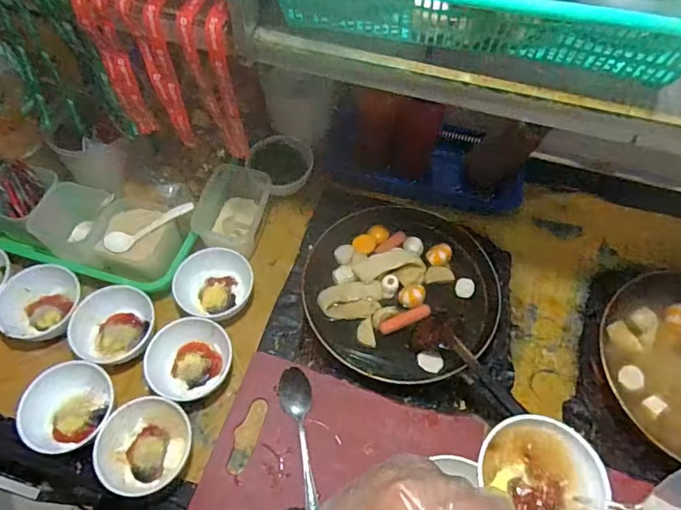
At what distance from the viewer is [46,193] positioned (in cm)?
60.8

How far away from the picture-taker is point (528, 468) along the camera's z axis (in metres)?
0.376

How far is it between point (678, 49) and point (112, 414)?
56.9 cm

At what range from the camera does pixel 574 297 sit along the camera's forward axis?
24.46 inches

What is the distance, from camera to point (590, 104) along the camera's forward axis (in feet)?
1.080

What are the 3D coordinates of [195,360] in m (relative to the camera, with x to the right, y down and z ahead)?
(-0.169, 0.124, 0.564)

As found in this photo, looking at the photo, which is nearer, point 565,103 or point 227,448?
point 565,103

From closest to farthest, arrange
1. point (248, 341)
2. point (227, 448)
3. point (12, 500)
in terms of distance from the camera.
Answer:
point (227, 448)
point (248, 341)
point (12, 500)

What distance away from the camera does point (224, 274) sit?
620 mm

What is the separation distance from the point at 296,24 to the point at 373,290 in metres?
0.342

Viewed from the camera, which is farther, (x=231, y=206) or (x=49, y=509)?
(x=49, y=509)

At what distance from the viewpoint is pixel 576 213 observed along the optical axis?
2.255 ft

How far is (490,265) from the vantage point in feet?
1.994

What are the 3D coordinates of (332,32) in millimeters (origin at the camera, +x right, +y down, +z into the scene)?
(-6, -161, 350)

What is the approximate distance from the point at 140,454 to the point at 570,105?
0.512 metres

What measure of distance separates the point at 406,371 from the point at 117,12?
1.479ft

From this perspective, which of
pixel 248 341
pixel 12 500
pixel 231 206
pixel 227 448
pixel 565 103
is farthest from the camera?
pixel 12 500

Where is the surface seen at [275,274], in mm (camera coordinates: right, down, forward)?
(-86, 26, 636)

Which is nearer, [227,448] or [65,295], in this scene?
[227,448]

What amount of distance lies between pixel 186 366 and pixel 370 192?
0.358 m

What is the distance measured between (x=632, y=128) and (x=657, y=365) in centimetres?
36.6

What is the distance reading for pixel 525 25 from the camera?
0.998 ft

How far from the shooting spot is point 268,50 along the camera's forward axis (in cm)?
36.0
